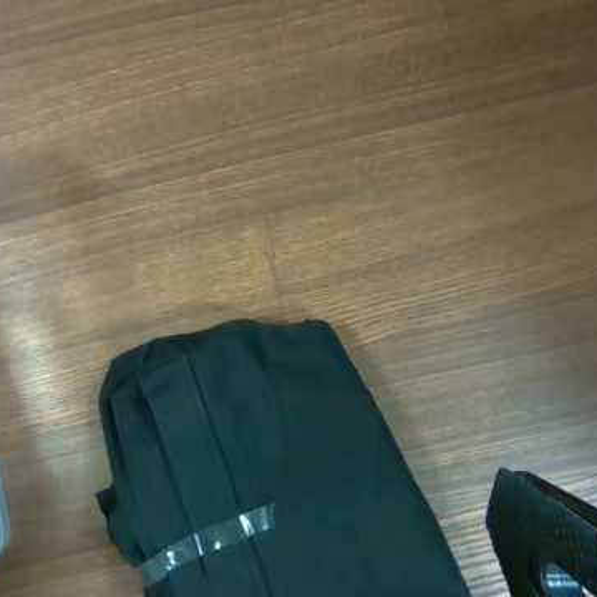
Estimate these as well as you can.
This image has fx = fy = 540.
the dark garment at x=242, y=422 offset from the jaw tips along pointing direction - 18.5 cm.
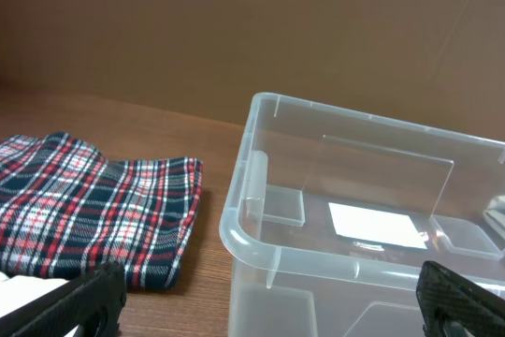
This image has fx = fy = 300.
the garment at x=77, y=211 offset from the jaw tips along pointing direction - 15.8 cm.
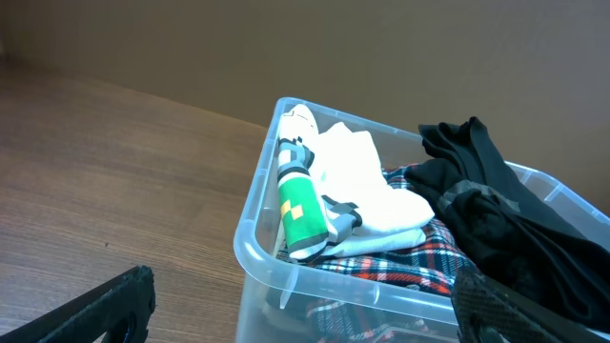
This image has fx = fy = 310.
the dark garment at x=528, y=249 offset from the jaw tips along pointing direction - 11.2 cm.
